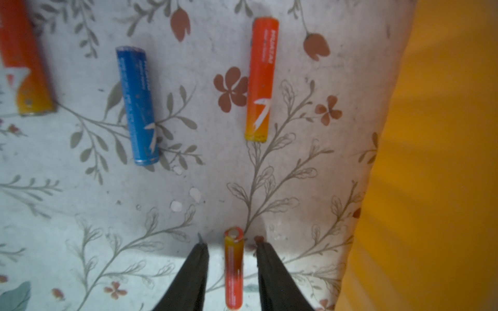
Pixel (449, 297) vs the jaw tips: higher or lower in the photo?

Lower.

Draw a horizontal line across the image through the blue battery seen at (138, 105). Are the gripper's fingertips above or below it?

Below.

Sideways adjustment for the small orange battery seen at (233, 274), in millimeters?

Left 2 millimeters.

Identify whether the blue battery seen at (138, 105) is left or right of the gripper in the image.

Left.

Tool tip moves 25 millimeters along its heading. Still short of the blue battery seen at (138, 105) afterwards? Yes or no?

No.

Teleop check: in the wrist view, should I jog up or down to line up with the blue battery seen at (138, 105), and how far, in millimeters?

Up 72 millimeters.

